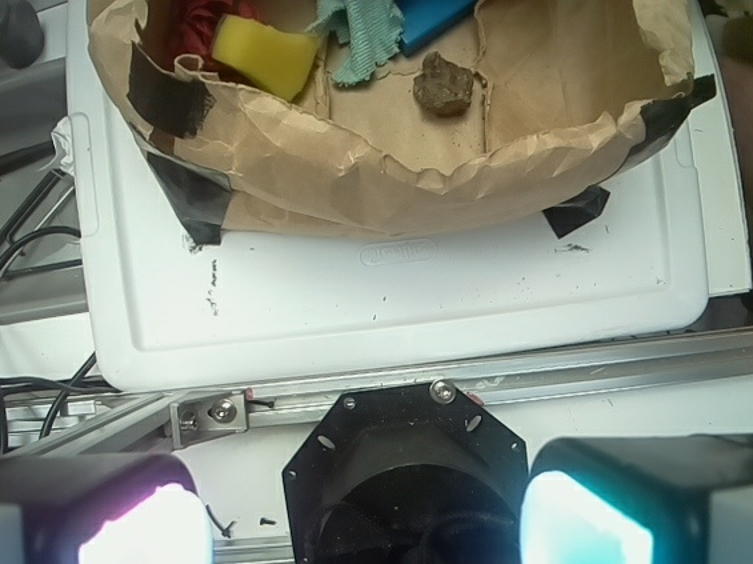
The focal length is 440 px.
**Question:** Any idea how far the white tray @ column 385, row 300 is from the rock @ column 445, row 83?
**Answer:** About 14 centimeters

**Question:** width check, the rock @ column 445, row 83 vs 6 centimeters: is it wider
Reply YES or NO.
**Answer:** NO

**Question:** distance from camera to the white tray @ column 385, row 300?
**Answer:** About 29 centimeters

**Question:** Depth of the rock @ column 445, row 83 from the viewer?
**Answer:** About 26 centimeters

